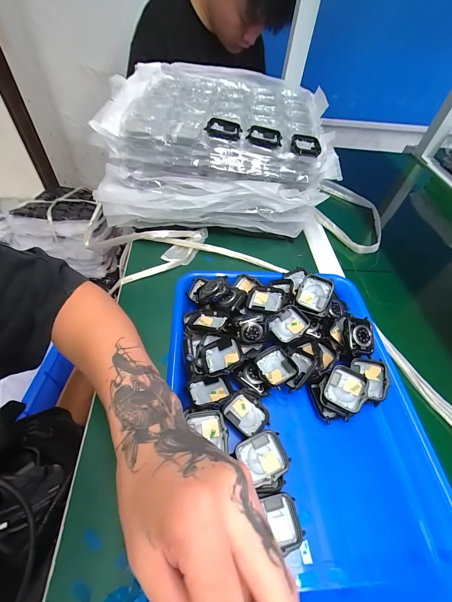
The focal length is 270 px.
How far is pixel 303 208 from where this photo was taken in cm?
41.5

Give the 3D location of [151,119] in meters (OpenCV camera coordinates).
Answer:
(-0.107, -0.261, 0.382)

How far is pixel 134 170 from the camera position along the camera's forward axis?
0.39 meters

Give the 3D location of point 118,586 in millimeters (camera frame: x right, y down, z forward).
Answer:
(-81, 214, 200)

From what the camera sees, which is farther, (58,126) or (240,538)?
(58,126)

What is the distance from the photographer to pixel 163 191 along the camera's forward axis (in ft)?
1.36

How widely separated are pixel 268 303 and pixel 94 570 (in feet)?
0.91

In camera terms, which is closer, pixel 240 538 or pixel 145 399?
pixel 240 538

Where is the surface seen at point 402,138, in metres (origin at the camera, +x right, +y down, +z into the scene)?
(0.829, -0.762, 1.244)

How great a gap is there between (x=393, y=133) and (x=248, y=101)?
1.15m

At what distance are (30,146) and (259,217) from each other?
110.7cm

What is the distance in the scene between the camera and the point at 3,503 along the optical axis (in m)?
0.28

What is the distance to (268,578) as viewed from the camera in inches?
4.70

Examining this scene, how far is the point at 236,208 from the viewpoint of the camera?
16.47 inches

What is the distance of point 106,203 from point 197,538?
1.355ft

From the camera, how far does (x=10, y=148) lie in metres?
1.01

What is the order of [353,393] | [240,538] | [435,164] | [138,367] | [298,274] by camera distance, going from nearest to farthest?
[240,538], [138,367], [353,393], [298,274], [435,164]

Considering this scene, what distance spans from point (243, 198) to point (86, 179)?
1.34 meters

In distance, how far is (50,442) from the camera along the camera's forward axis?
0.37 metres

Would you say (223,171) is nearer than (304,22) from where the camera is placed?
Yes

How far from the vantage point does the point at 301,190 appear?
0.40m

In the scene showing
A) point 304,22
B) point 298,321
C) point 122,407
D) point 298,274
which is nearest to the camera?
point 122,407

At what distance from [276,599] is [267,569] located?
1.0cm
